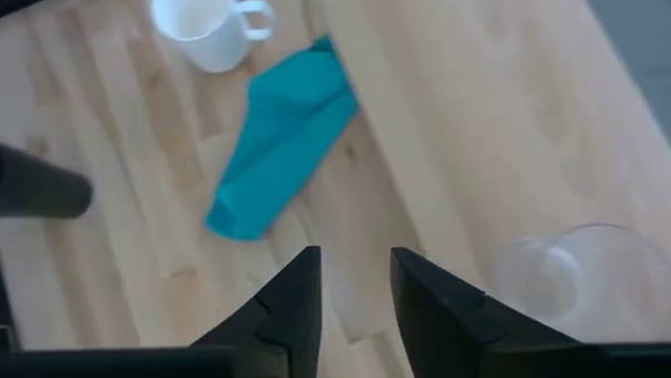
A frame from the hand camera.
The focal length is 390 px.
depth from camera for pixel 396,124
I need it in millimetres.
The distance from the camera to pixel 396,124 is 308mm.
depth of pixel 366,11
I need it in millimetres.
Looking through the camera, pixel 366,11 is about 329mm away.
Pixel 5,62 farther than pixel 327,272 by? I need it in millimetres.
The depth offset of pixel 5,62 relative to pixel 327,272 is 77mm.
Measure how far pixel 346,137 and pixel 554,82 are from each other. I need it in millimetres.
The direct distance between pixel 346,137 and pixel 554,82 works out to 226mm.
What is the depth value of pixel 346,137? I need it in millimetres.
From the lens, pixel 346,137 is about 465mm away.
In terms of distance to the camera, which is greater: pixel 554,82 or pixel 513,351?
Depth comparison of pixel 554,82 and pixel 513,351: the farther is pixel 554,82.
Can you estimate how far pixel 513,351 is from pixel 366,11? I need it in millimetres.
The Euclidean distance from pixel 366,11 to pixel 513,351 measures 323mm.
